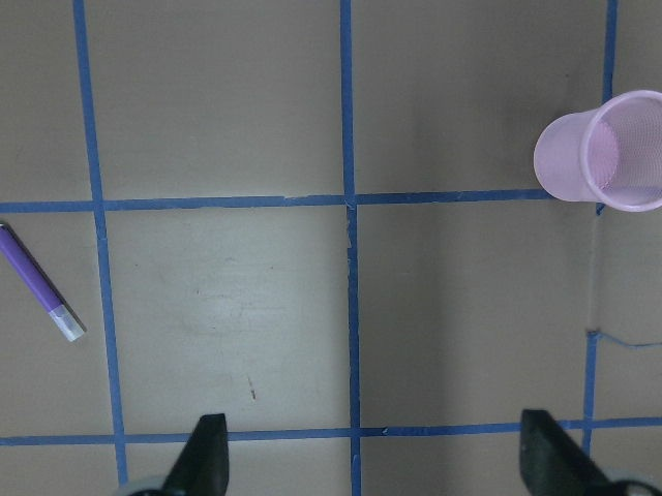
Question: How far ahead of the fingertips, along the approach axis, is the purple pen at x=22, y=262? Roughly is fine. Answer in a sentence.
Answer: Projected onto the approach axis, the distance from the fingertips to the purple pen at x=22, y=262 comes to 30 cm.

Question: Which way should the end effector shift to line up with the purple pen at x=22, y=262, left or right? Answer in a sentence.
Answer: In this image, the purple pen at x=22, y=262 sits on the gripper's left.

